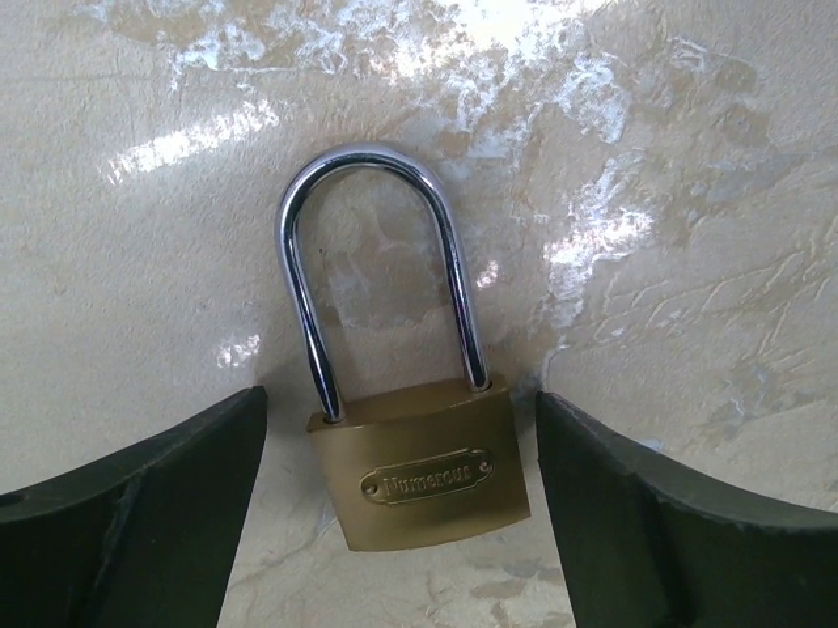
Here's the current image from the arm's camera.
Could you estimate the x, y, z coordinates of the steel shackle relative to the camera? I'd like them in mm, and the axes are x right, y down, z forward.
[-15, -39, 122]
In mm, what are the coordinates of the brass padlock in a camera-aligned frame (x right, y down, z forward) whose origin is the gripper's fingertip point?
[6, 15, -7]
